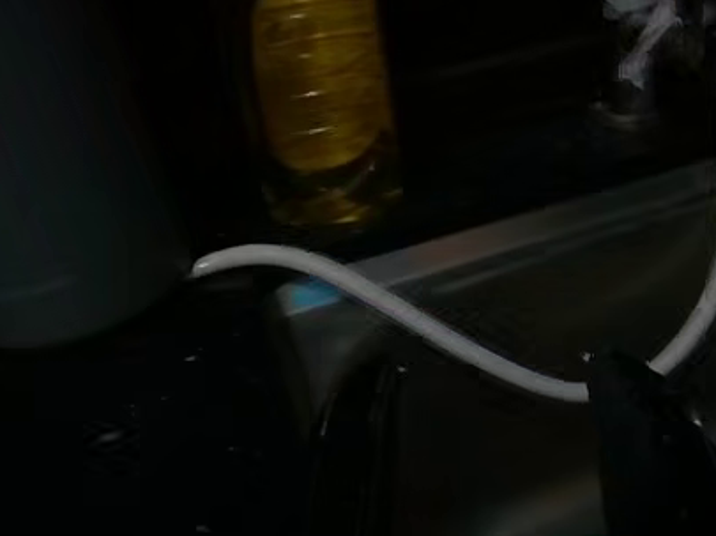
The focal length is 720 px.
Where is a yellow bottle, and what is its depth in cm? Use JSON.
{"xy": [319, 50], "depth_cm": 38.5}
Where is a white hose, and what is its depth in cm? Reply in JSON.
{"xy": [358, 287], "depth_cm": 37.6}
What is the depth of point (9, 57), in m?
0.28
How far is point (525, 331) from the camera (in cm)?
43.0
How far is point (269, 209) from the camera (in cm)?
42.1
